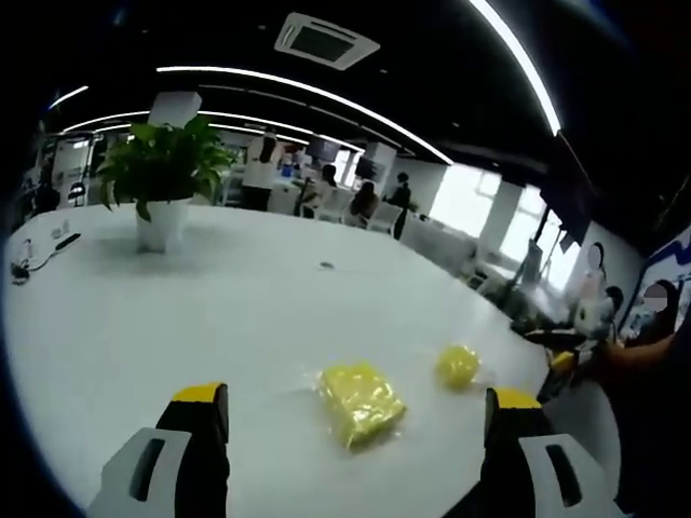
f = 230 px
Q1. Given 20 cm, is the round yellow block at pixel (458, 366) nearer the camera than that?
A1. no

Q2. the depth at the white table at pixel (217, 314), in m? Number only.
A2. 0.308

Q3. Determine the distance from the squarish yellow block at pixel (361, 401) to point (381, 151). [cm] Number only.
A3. 605.4

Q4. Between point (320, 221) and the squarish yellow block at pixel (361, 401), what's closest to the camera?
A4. squarish yellow block at pixel (361, 401)

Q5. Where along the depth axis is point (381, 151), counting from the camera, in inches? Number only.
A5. 203.8

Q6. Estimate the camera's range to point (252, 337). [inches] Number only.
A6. 11.8

